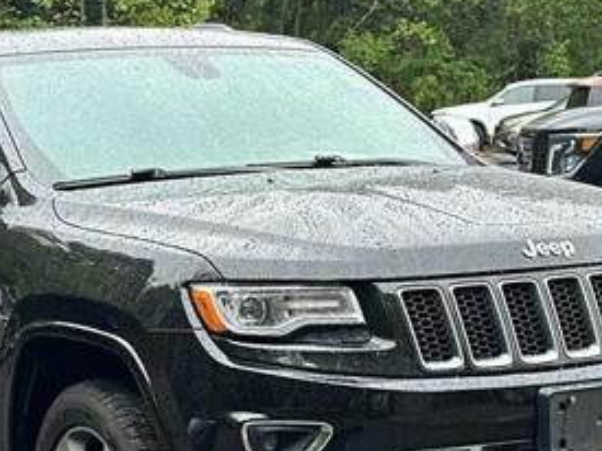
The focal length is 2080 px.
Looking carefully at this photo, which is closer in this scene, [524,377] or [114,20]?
[524,377]

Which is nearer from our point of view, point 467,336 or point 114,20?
point 467,336

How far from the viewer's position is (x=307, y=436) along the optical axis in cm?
501

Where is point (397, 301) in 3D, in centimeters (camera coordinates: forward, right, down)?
(506, 23, 18)

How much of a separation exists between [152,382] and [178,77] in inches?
66.5

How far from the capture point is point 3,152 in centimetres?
612

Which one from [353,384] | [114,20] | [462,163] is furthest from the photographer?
[114,20]

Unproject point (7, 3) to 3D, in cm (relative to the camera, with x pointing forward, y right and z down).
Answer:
(5103, -719, -545)

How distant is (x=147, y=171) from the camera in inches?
238

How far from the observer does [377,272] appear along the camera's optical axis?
5.07 m

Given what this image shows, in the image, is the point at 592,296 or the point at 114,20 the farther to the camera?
the point at 114,20

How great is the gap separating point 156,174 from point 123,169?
0.11m

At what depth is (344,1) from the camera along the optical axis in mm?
51833

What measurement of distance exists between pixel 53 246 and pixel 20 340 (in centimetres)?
28

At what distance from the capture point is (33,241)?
5.74 m

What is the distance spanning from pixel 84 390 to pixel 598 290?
1.36 meters

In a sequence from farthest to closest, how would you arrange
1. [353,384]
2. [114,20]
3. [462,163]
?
1. [114,20]
2. [462,163]
3. [353,384]

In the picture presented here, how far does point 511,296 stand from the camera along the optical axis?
17.1 ft

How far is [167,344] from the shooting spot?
5.13 metres

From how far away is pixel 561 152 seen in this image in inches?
647

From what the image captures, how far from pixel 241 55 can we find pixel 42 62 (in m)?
0.70

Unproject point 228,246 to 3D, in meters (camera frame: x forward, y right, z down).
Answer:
(5.19, -0.18, 0.05)

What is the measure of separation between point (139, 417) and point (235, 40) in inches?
82.1
